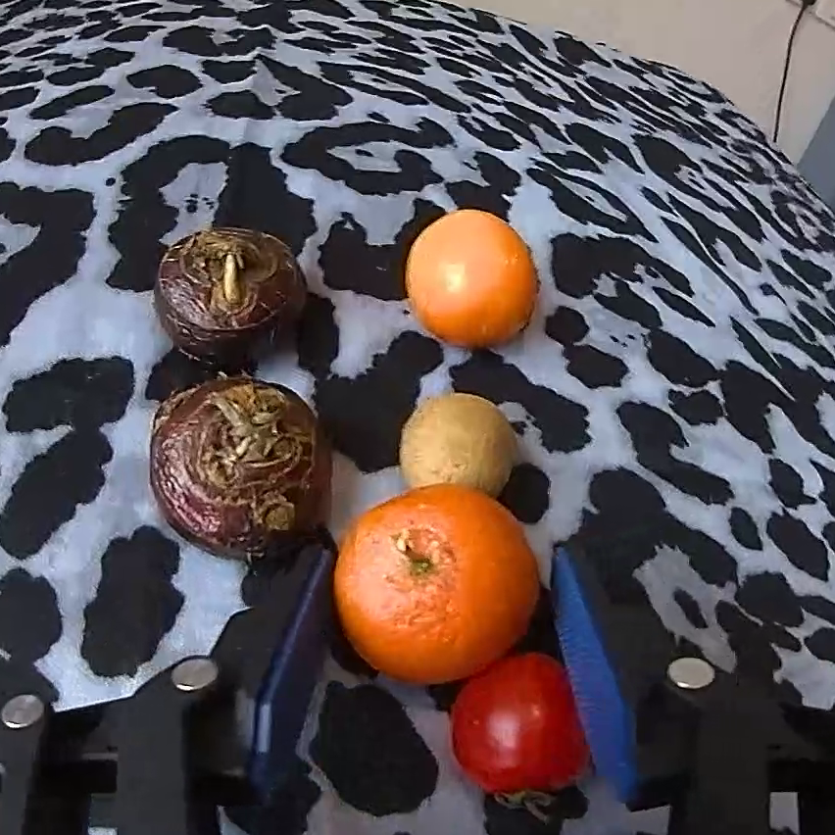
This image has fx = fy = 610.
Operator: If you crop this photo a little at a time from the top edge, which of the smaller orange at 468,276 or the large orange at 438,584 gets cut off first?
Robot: the smaller orange
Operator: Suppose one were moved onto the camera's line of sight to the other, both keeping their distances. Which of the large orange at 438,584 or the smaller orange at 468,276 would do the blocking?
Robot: the large orange
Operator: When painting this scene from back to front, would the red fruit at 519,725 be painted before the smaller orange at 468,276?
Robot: no
